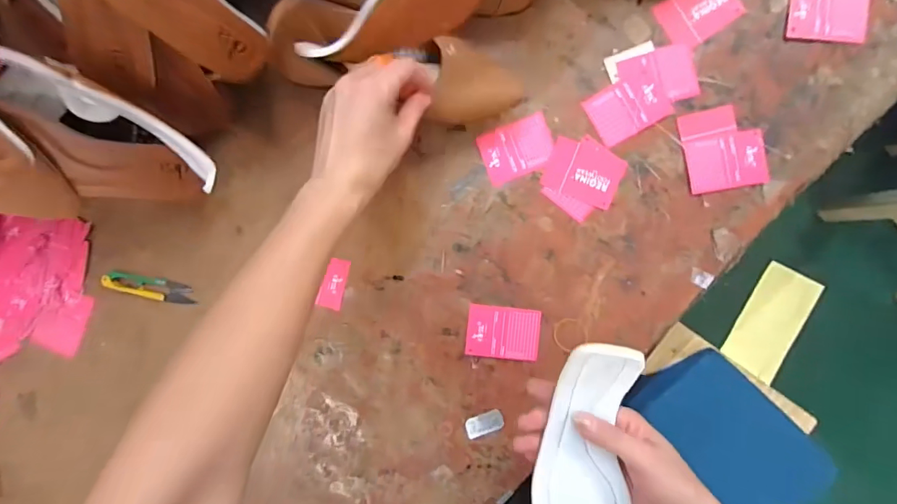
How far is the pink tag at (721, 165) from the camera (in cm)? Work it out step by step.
Endpoints: (686, 167), (766, 153)
True size ≈ 8.1 cm
Size in the image = √((766 − 686)² + (167 − 153)²) = 81 px
Focal length ≈ 450 px
Depth = focal length × true size / size in the image = 450 × 8.1 / 81 = 45.0 cm
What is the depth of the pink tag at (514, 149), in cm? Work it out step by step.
Endpoints: (483, 163), (551, 135)
True size ≈ 7.6 cm
Size in the image = √((551 − 483)² + (163 − 135)²) = 74 px
Depth = focal length × true size / size in the image = 450 × 7.6 / 74 = 46.2 cm
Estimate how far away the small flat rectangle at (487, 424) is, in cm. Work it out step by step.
Endpoints: (465, 431), (503, 417)
True size ≈ 4.3 cm
Size in the image = √((503 − 465)² + (431 − 417)²) = 40 px
Depth = focal length × true size / size in the image = 450 × 4.3 / 40 = 48.4 cm
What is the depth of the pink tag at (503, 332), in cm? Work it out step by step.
Endpoints: (466, 328), (539, 336)
True size ≈ 7.7 cm
Size in the image = √((539 − 466)² + (336 − 328)²) = 73 px
Depth = focal length × true size / size in the image = 450 × 7.7 / 73 = 47.5 cm
